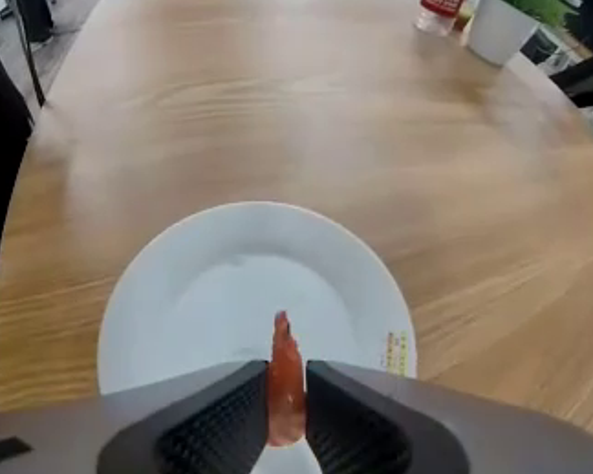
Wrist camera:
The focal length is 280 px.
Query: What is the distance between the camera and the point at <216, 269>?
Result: 14.4 cm
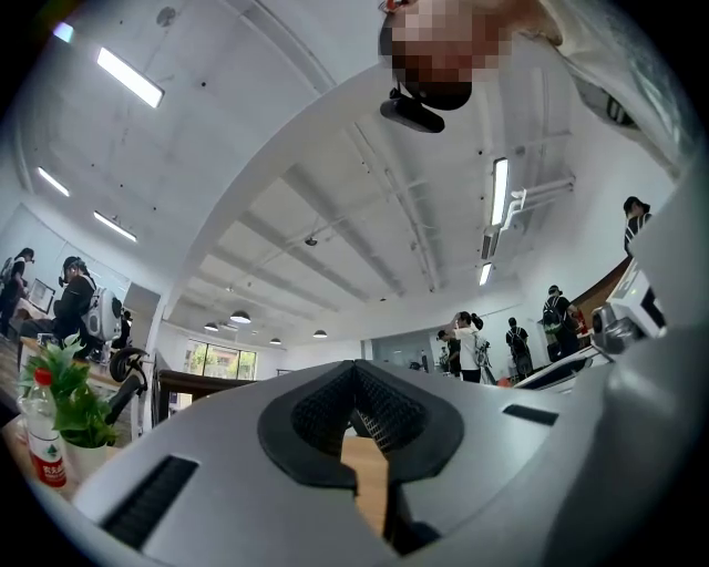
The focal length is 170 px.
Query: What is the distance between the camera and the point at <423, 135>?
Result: 165.8 cm
